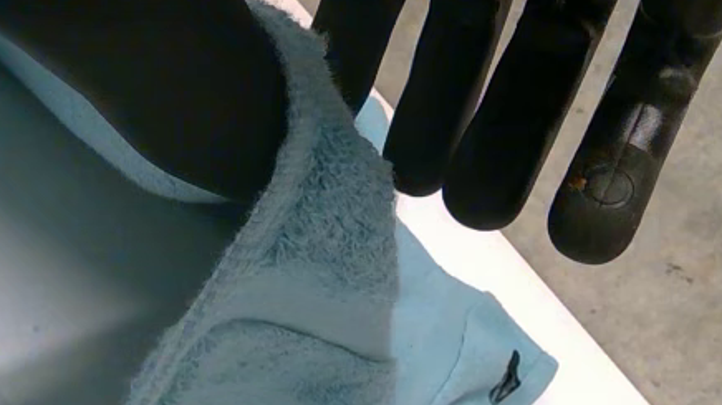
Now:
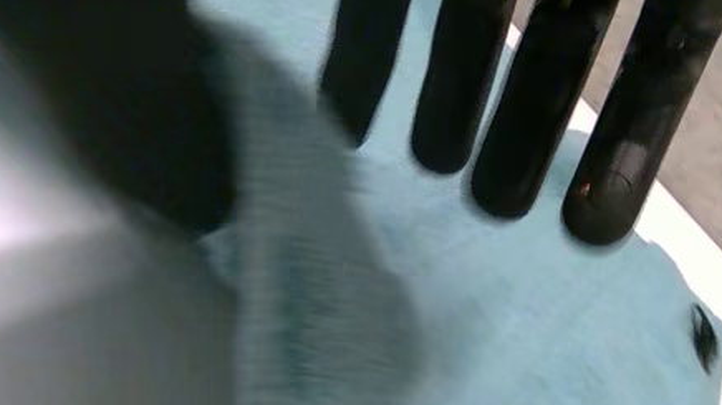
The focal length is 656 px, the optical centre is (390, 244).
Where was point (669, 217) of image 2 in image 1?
[527, 288]
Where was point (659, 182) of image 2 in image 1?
[521, 255]
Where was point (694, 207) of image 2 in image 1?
[550, 278]
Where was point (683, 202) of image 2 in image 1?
[540, 273]
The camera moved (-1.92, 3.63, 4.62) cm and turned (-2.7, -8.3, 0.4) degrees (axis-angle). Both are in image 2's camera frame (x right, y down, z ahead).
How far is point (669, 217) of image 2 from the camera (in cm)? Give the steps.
Same point in image 1: (527, 288)
Lens distortion: small
Without the rotation = (527, 288) rotated by (2.7, 8.3, -0.4) degrees = (630, 257)
Parallax in y = 257 - 217 = 40 px
Pixels from centre = 257 - 244 = 13 px
Depth = (focal length · move down - pixels from centre · move ahead) / parallax = (656 · 3.63 - 13 · 4.62) / 40 = (2381.28 - 60.06) / 40 = 2321.22 / 40 = 58.0 cm
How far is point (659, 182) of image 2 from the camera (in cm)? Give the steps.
Same point in image 1: (521, 255)
Lens distortion: small
Without the rotation = (521, 255) rotated by (2.7, 8.3, -0.4) degrees = (624, 223)
Parallax in y = 223 - 182 = 41 px
Pixels from centre = 223 - 244 = -21 px
Depth = (focal length · move down - pixels from centre · move ahead) / parallax = (656 · 3.63 - (-21) · 4.62) / 41 = (2381.28 - (-97.02)) / 41 = 2478.3 / 41 = 60.4 cm
